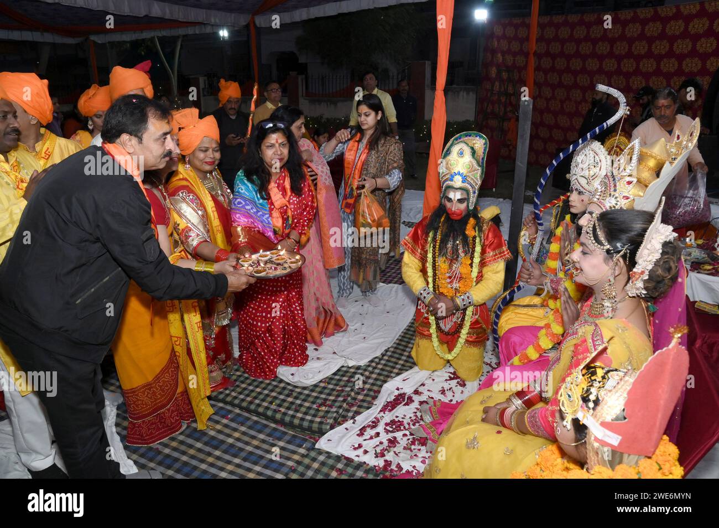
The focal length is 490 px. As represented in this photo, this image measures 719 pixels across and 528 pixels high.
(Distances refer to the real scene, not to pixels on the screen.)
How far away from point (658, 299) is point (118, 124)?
8.54 ft

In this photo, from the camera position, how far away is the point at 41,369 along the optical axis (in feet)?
7.54

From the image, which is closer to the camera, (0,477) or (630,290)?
(630,290)

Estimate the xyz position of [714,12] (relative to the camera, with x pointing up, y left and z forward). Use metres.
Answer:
(4.36, -6.15, 8.55)

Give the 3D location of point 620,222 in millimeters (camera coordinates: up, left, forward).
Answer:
(181, -1129, 2137)

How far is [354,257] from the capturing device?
536 centimetres

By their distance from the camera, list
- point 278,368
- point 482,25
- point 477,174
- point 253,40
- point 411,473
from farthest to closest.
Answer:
point 482,25, point 253,40, point 278,368, point 477,174, point 411,473

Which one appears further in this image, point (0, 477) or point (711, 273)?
point (711, 273)

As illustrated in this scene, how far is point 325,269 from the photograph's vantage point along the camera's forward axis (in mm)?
4758

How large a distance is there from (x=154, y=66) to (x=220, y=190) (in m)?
15.4

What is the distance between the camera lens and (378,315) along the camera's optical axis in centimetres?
505

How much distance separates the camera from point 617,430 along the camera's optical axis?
1.58 metres

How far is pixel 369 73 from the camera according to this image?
7785 millimetres

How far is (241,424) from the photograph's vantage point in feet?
11.5

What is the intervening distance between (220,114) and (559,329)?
16.9 feet

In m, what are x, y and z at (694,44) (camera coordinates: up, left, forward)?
(4.00, -6.12, 9.00)

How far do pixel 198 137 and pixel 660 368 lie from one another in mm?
3189

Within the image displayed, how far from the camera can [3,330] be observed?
234 cm

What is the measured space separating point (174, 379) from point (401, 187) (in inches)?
148

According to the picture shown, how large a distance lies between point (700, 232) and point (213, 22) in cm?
723

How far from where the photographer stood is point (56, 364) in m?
2.29

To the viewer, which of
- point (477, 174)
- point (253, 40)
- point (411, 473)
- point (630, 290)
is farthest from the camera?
point (253, 40)

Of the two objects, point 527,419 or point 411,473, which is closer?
point 527,419
